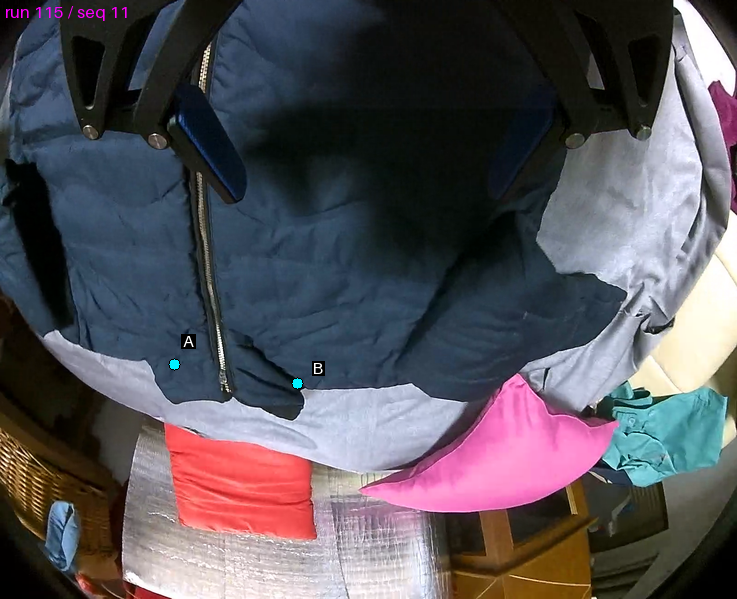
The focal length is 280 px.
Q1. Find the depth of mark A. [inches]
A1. The depth of mark A is 8.9 in.

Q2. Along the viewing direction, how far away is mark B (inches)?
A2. The camera depth at mark B is 10.5 in.

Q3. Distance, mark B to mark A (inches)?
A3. From mark B to mark A it is 5.1 in.

